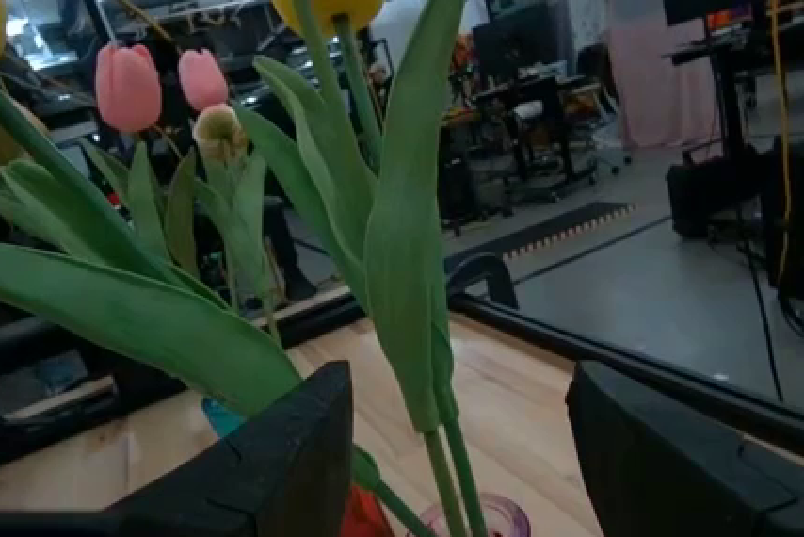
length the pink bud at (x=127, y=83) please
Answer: I make the pink bud at (x=127, y=83) about 4.7 cm.
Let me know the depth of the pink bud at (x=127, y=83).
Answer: Its depth is about 33.4 cm.
